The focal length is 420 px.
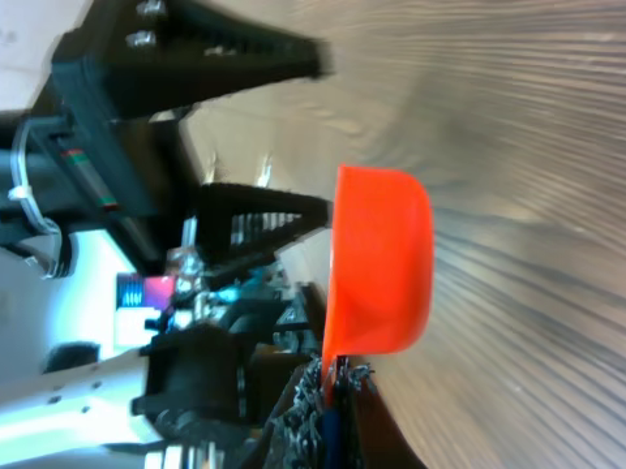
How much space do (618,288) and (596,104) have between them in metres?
0.07

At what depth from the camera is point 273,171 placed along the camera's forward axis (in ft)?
2.52

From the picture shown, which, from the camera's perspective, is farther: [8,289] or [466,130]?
[8,289]

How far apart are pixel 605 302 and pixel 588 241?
0.03m

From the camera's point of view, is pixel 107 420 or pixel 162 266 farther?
pixel 107 420

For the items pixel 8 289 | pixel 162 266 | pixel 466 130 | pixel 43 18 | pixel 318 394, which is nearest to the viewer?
pixel 318 394

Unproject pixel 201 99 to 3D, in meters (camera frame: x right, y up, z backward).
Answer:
(-0.036, 0.044, -0.141)

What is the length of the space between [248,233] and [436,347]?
0.441 ft

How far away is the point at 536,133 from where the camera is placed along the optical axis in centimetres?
19.5

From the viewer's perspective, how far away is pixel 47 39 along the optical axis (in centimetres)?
66.0

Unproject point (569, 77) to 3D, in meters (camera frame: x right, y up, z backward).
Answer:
(0.114, 0.070, -0.179)

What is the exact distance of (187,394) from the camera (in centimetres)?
32.5

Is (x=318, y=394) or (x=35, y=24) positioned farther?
(x=35, y=24)

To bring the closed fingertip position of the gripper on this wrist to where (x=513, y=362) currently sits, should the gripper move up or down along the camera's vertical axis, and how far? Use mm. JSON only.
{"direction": "down", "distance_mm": 28}

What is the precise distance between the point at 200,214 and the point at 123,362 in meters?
0.18

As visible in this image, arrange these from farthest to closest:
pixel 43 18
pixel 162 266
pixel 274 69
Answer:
pixel 43 18, pixel 162 266, pixel 274 69

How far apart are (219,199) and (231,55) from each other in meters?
0.11

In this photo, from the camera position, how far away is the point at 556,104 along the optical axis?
0.18 metres

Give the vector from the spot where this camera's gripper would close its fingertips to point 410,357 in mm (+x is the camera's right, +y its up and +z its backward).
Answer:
(61, -50, -193)

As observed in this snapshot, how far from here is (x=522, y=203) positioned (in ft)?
0.66

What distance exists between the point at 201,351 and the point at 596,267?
28.9cm

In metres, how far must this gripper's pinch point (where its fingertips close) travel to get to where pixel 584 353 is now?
0.12

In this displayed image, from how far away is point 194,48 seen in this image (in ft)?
0.48

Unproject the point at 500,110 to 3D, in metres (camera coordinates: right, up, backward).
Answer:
(0.100, 0.067, -0.220)

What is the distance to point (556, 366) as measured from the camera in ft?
0.57

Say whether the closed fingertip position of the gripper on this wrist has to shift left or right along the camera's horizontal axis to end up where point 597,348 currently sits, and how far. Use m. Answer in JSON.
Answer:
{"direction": "right", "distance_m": 0.105}

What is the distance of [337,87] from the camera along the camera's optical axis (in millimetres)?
473
